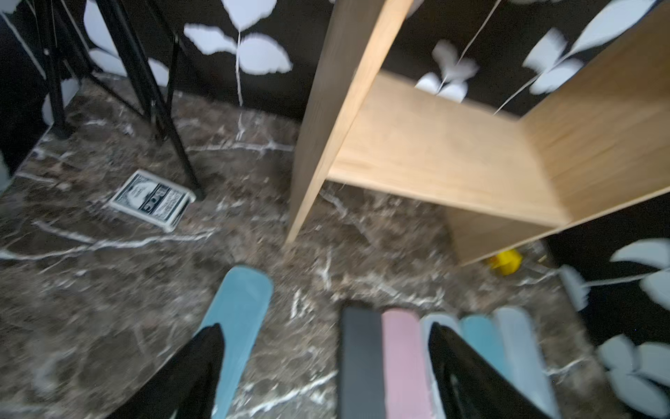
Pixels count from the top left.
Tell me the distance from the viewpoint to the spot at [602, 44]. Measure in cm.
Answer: Roughly 46.0cm.
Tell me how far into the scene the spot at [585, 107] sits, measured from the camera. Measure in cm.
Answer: Roughly 34.6cm.
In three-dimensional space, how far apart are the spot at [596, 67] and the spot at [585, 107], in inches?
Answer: Roughly 2.1in.
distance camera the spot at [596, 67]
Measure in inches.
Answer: Roughly 13.4in.
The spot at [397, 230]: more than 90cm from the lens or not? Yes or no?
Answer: No.
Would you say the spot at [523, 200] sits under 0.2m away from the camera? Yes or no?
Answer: No.
